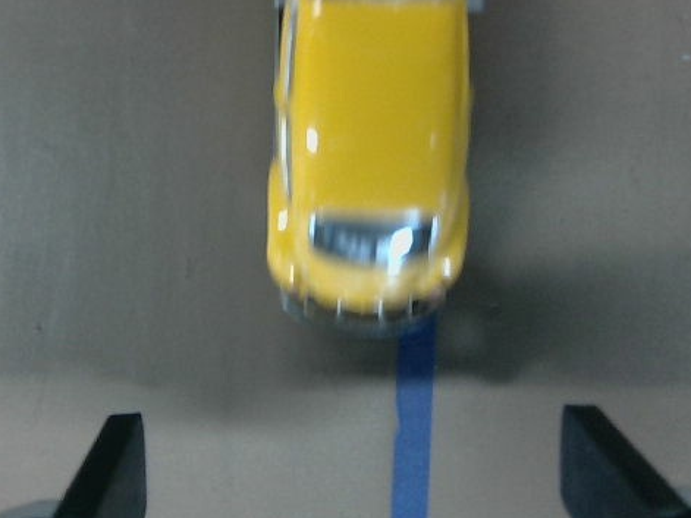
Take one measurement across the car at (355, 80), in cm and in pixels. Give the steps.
Real size ~ 4.4 cm
Opposite edges: (275, 79), (470, 83)
Size in pixels = sqrt((470 - 275)**2 + (83 - 79)**2) = 195 px
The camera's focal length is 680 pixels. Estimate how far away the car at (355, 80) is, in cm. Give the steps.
Depth = focal length * real size / size in pixels = 680 * 4.4 / 195 = 15.3 cm
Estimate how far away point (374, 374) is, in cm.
18.6
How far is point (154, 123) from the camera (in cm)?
18.4
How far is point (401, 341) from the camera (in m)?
0.185
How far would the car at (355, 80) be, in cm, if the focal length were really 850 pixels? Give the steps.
Depth = focal length * real size / size in pixels = 850 * 4.4 / 195 = 19.2 cm
